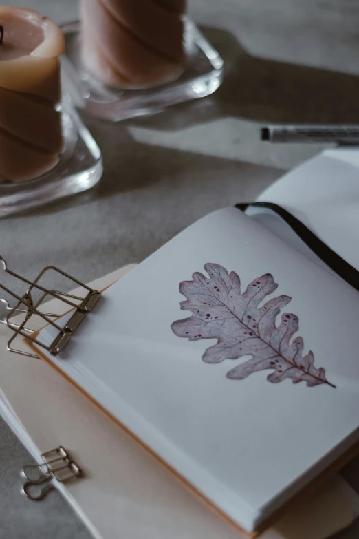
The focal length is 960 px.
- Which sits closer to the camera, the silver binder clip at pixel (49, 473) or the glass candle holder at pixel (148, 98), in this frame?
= silver binder clip
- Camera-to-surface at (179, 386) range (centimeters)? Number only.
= 44.3
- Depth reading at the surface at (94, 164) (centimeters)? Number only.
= 58.8
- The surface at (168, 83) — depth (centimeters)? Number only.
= 64.6
